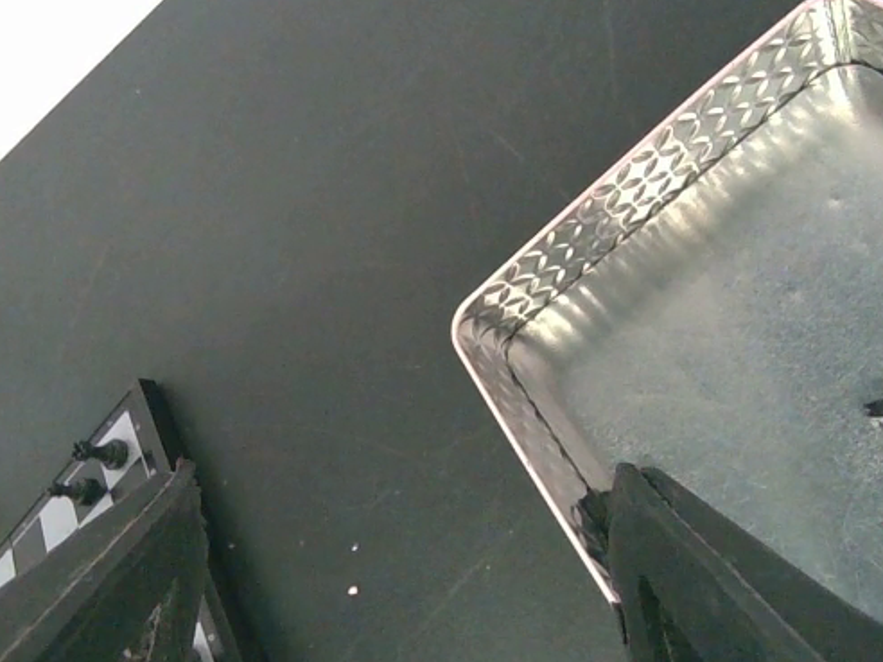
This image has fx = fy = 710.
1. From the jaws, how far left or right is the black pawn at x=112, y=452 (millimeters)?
left by 160
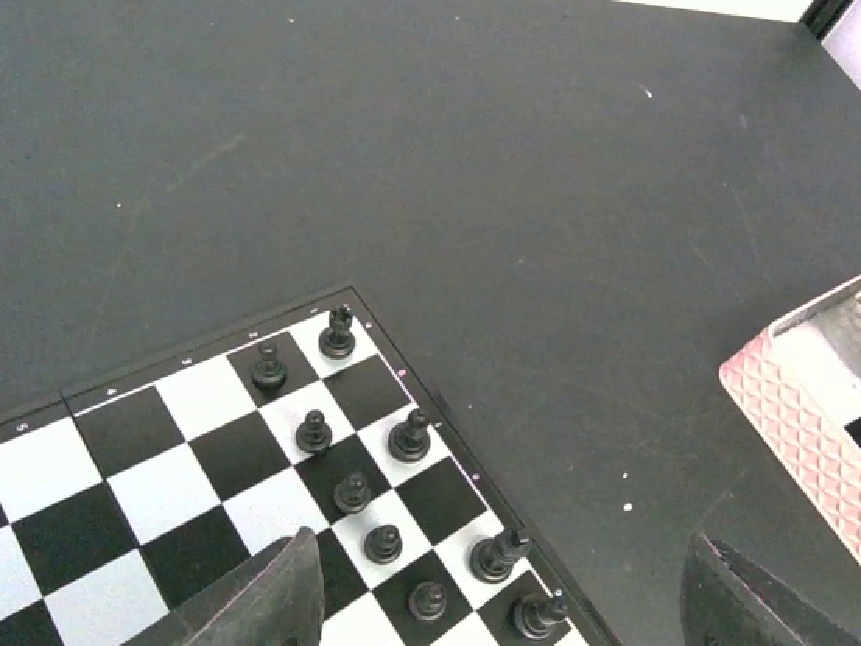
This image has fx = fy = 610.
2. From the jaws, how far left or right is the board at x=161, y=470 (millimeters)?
left by 141
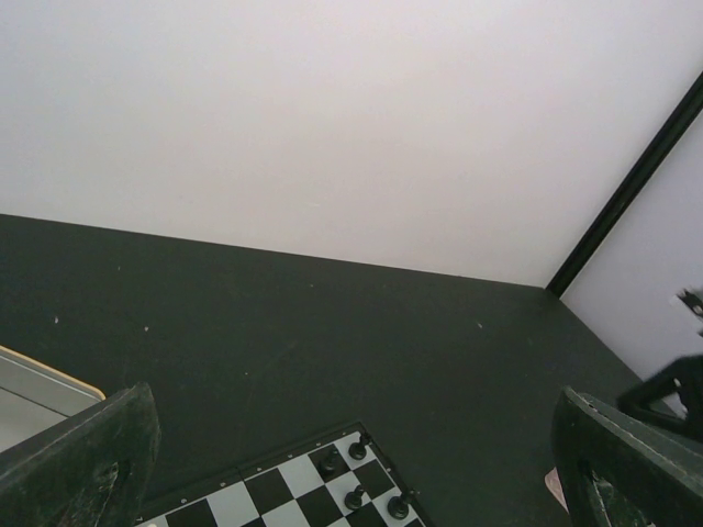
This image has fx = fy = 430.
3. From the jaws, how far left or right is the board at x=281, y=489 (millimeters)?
left by 63
